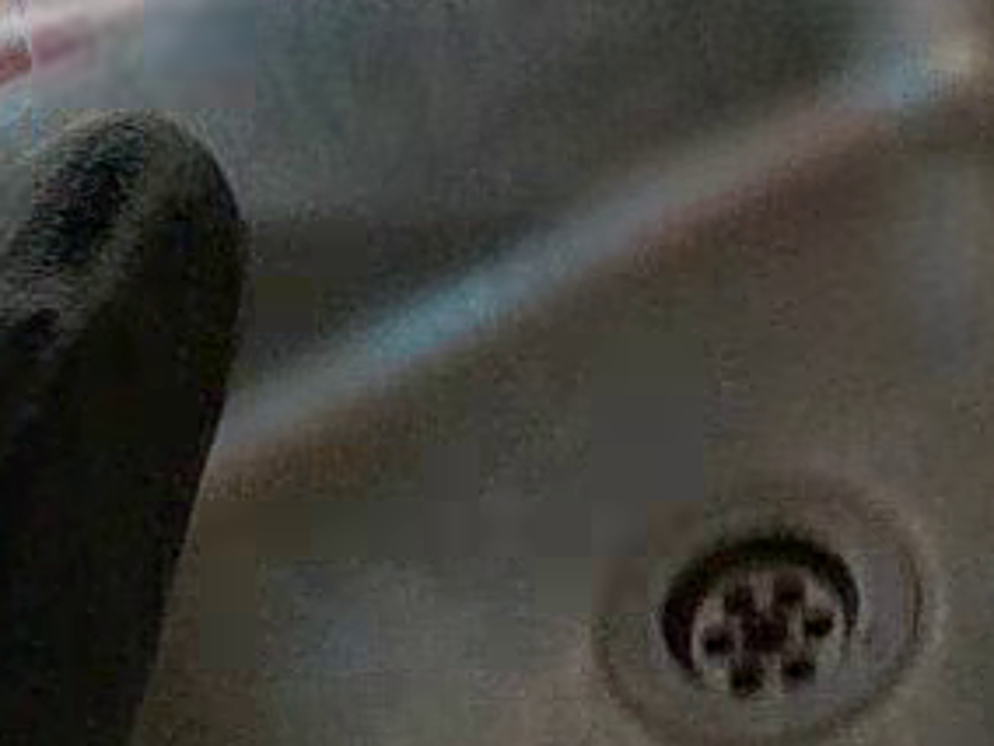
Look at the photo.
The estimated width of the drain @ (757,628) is 0.079 metres.
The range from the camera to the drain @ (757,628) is 0.353 metres.
